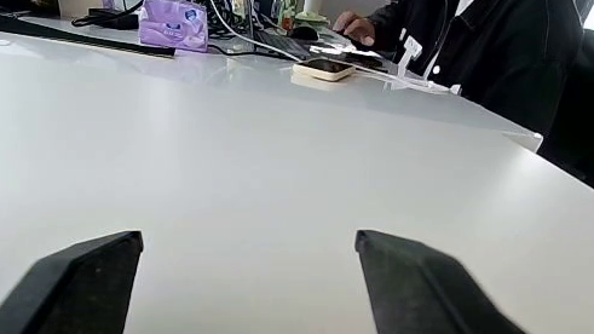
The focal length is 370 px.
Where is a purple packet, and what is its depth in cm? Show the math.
Position in the image: (168, 22)
Edges: (140, 18), (207, 28)
Apparent size = √((207 − 140)² + (28 − 18)²) = 68 px
True size ≈ 10.8 cm
Depth = focal length × true size ÷ apparent size = 370 × 10.8 ÷ 68 = 58.8 cm
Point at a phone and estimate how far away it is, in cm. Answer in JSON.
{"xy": [327, 70], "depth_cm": 63.2}
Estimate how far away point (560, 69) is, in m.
0.688
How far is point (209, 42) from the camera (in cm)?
70.8
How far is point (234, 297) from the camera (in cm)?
15.2
